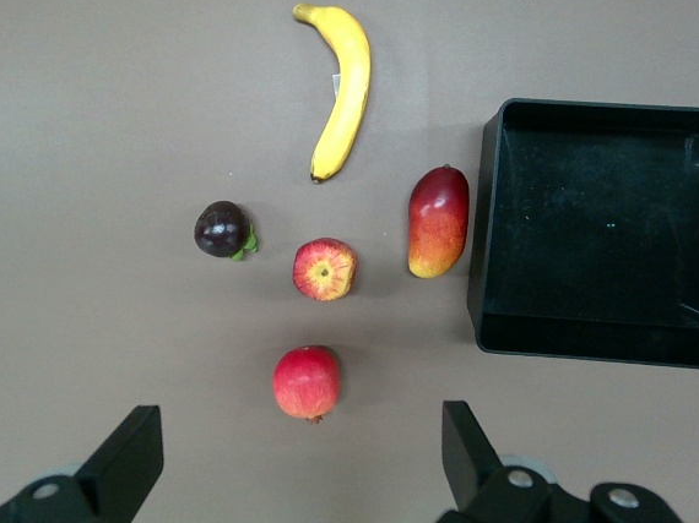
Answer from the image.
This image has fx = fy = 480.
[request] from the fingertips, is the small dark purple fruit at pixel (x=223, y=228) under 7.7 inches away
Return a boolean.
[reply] false
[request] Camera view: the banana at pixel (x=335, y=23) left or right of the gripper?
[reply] With the gripper as reference, the banana at pixel (x=335, y=23) sits to the right.
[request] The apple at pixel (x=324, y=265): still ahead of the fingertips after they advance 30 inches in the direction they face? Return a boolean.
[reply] false
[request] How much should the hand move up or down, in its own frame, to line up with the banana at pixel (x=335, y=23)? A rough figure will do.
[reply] Seen from the wrist camera, the banana at pixel (x=335, y=23) sits off the gripper axis vertically, at 10 inches up.
